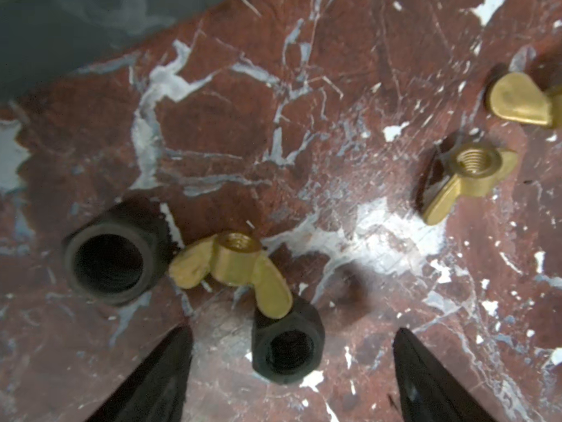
To stop the larger black nut seen at 109,256 from being pushed sideways into the brass wing nut seen at 233,270, which side of the larger black nut seen at 109,256 should a stopper go on, left or right, as the camera sees it?
A. right
B. left
A
Swiping the larger black nut seen at 109,256 away from the gripper: left or right, from the camera's view?
A. right
B. left
B
If this photo were flipped upside down, would the small black nut seen at 288,350 appear below the larger black nut seen at 109,256?
A. no
B. yes
A
